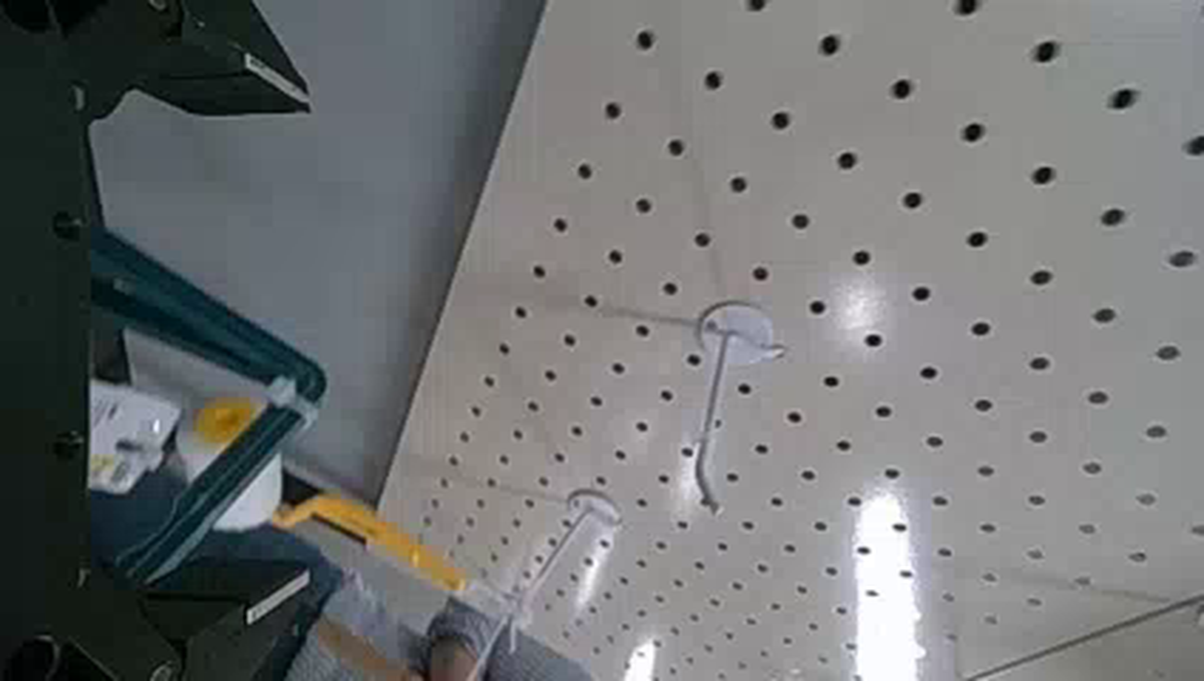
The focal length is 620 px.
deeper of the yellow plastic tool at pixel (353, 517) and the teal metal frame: The yellow plastic tool
